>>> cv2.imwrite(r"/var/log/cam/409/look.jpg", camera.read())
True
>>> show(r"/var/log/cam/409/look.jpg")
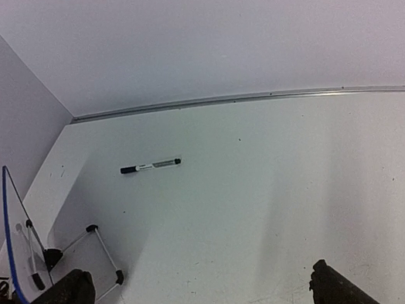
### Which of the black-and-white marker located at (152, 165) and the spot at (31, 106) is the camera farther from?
The spot at (31, 106).

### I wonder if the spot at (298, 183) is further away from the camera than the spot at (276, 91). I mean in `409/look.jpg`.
Nope.

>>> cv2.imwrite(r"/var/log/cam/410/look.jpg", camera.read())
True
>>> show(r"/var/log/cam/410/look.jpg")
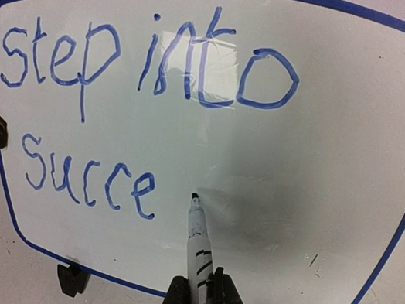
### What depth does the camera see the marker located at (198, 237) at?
Around 10.5 cm.

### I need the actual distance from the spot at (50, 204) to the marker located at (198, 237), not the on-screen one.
Around 13.2 cm.

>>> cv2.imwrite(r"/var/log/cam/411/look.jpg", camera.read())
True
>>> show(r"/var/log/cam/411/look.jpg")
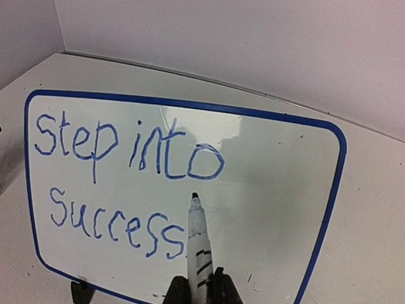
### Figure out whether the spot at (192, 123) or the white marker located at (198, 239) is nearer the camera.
The white marker located at (198, 239).

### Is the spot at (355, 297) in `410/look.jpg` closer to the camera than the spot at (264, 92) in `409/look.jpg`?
Yep.

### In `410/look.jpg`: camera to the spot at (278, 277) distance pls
Around 15.8 cm.

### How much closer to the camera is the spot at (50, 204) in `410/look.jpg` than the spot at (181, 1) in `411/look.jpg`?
36.2 cm.

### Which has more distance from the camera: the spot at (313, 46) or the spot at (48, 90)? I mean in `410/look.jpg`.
The spot at (48, 90).

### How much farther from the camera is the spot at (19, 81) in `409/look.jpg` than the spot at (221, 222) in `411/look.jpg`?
46.5 cm.

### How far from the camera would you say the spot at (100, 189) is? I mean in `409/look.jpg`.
Around 55.2 cm.

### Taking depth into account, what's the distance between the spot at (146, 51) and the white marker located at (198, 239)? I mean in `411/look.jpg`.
Around 66.1 cm.

